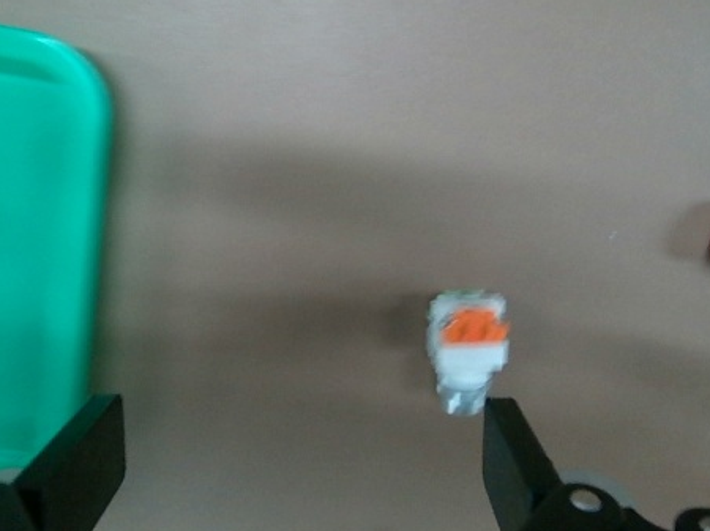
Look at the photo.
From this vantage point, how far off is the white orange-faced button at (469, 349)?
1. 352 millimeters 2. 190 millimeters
1
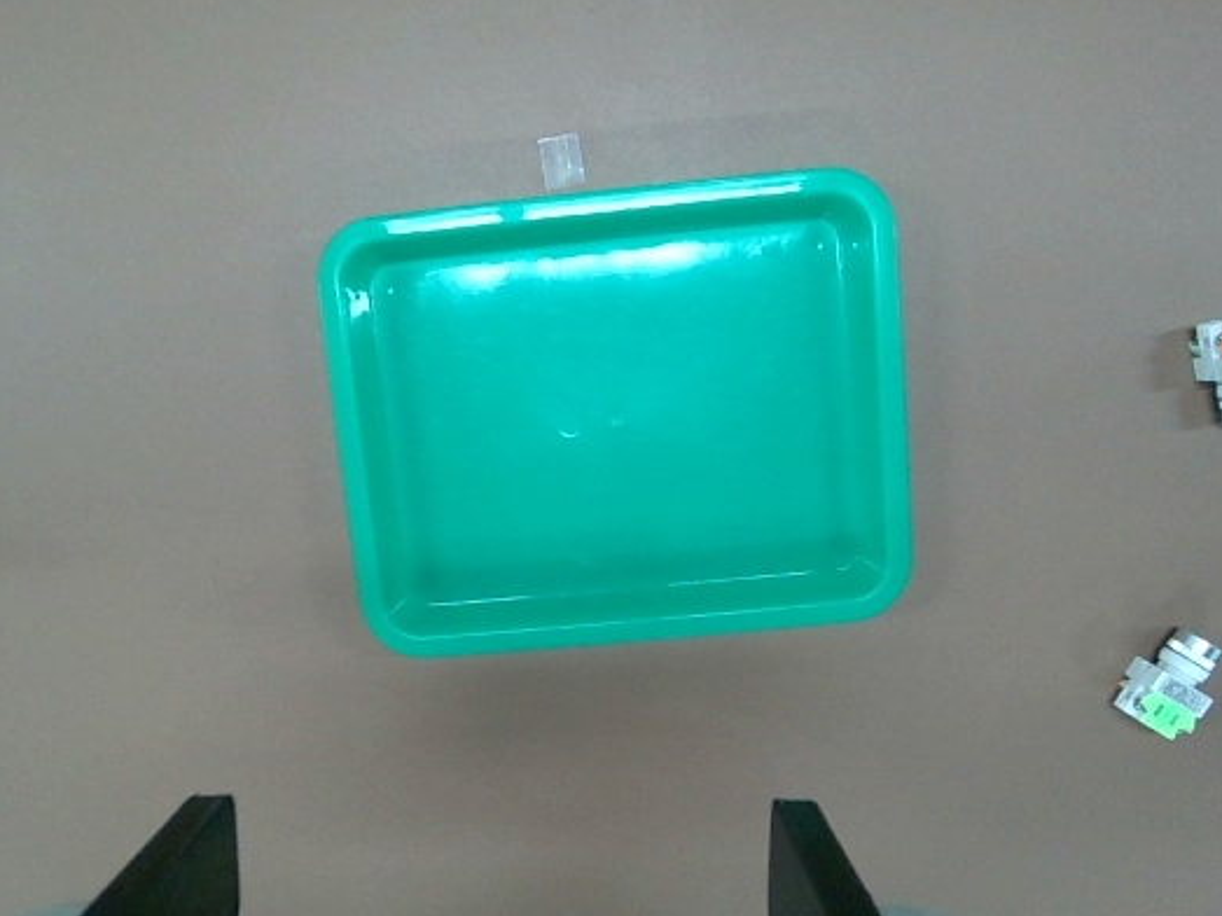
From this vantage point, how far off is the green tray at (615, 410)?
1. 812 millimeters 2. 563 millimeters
2
